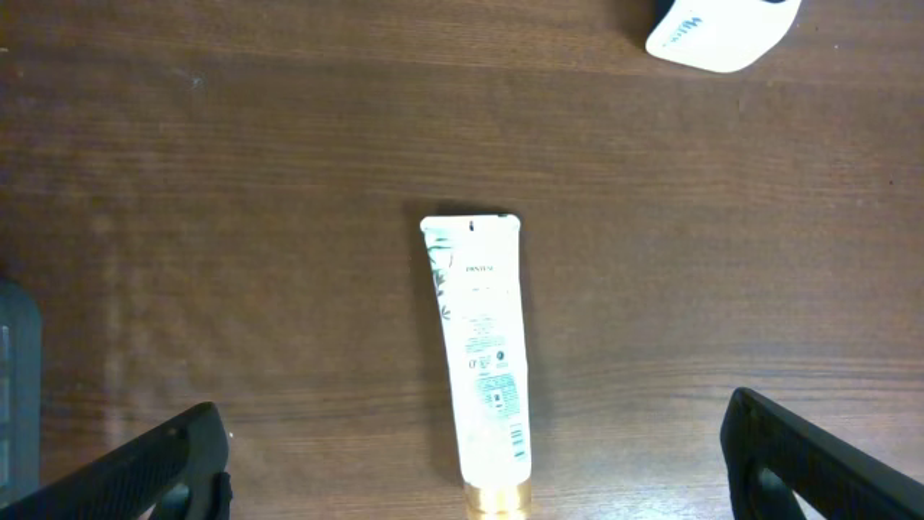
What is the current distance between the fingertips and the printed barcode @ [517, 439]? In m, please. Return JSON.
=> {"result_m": 0.245}
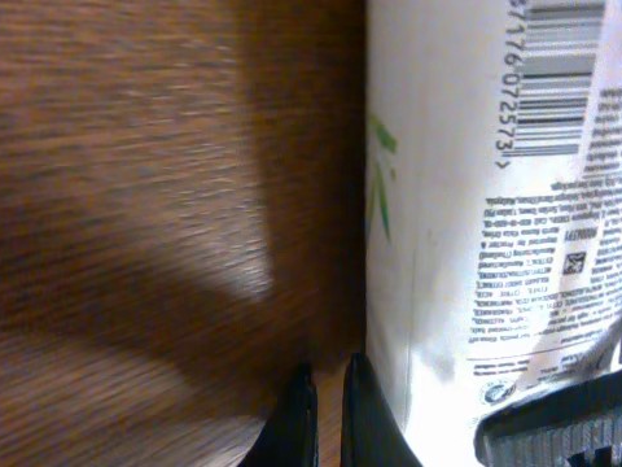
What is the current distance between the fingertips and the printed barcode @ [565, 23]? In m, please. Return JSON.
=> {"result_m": 0.083}
